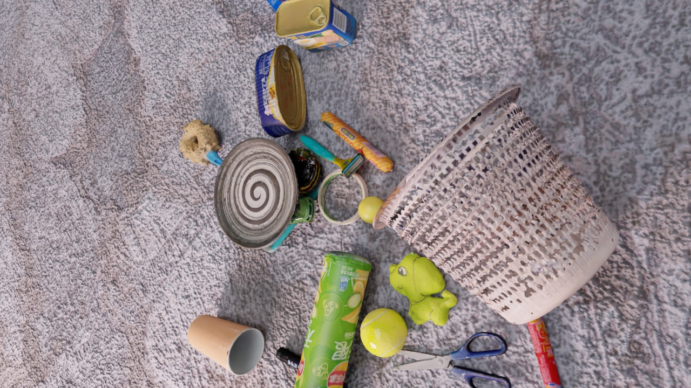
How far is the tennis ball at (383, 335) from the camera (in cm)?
68.5
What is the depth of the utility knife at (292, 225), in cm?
81.7
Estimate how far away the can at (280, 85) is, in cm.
81.4
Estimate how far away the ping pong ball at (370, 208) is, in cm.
72.4
